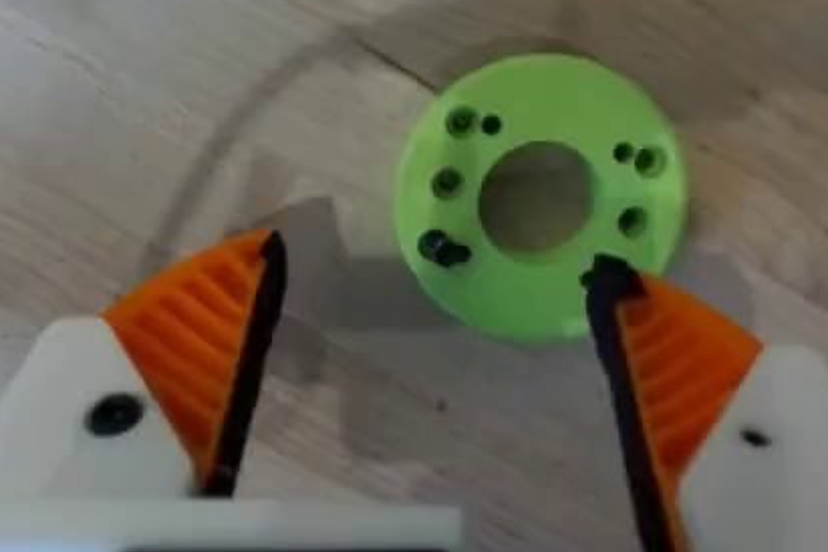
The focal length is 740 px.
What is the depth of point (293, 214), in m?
0.241
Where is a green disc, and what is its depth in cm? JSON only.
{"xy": [540, 97], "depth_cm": 21.4}
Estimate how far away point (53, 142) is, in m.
0.239
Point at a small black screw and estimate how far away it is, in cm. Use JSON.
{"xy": [442, 248], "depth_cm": 22.2}
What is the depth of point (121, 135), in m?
0.238
